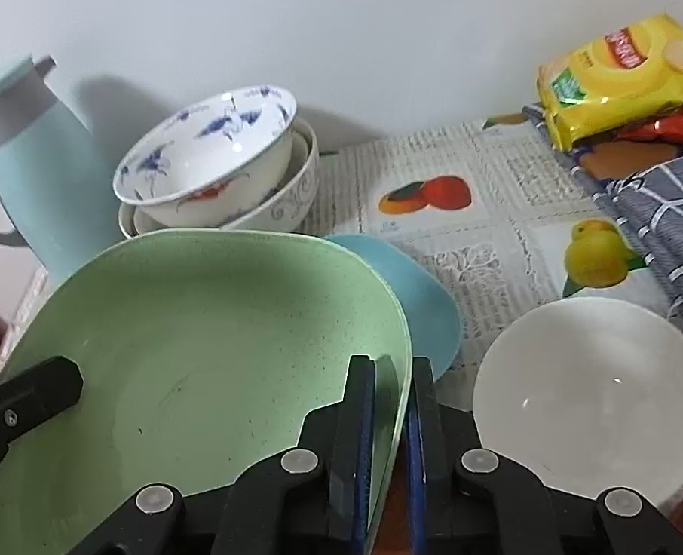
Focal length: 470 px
The real-world distance between the surface at (10, 109) and the surface at (625, 475) is approximately 53 centimeters.
Looking through the camera, the surface at (10, 109) is about 32 centimeters away.
The surface at (625, 122) lies at roughly 35 centimeters from the camera.
